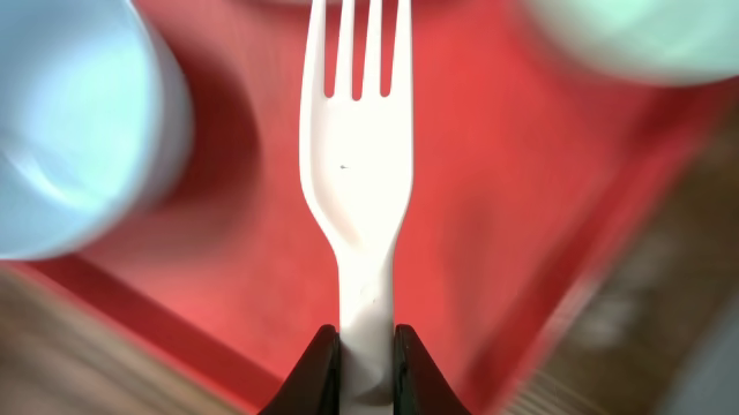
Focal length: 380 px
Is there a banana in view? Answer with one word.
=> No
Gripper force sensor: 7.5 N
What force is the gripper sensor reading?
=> The gripper force sensor reads 7.5 N.
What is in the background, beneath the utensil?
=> There is a blurry red tray-like surface with a brownish surface beyond its edges.
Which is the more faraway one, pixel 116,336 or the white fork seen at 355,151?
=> Pixel 116,336.
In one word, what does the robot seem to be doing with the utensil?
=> Grasping
